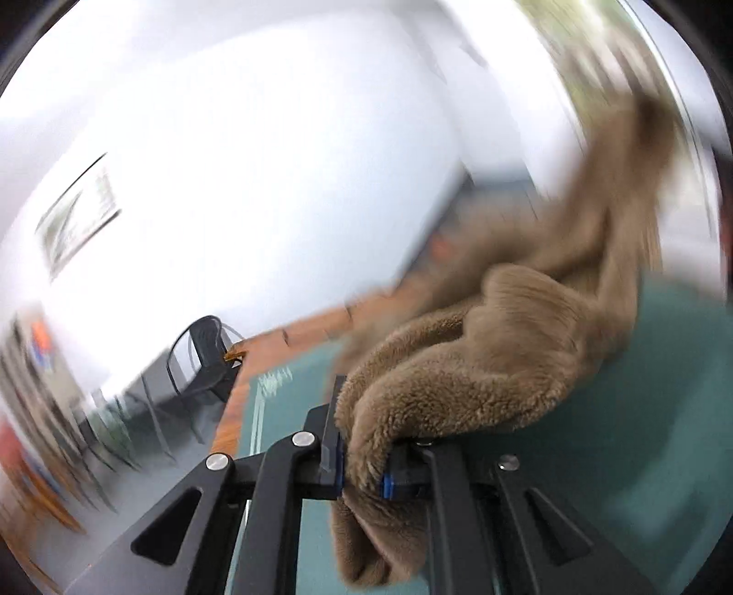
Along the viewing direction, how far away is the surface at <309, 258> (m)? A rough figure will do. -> Approximately 1.9 m.
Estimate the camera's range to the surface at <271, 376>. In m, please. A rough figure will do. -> Approximately 0.5 m.
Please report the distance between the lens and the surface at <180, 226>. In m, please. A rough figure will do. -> Approximately 1.7 m.
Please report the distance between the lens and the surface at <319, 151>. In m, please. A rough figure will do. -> Approximately 1.8 m.
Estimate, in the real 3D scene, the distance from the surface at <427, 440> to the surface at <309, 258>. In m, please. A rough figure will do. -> Approximately 2.0 m.
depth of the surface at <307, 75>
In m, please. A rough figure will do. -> Approximately 1.6 m.
